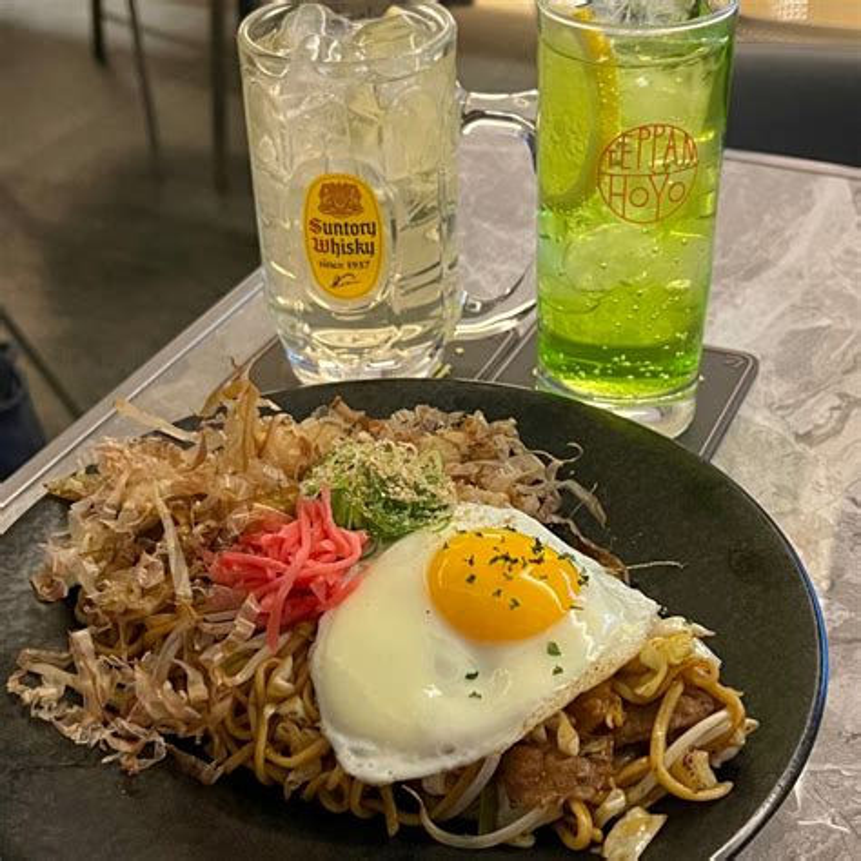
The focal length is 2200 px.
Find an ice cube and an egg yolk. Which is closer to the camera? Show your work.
Ice cube: pixel (389, 37), depth ≈ 80.4 cm
Egg yolk: pixel (502, 583), depth ≈ 65.0 cm
Comparison: 65.0 < 80.4
Answer: egg yolk
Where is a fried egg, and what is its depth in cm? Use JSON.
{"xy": [467, 645], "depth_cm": 64.6}
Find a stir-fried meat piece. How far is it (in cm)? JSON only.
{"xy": [554, 776], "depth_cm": 63.0}
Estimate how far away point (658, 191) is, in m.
0.757
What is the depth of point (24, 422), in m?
1.121
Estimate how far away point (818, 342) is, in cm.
89.1
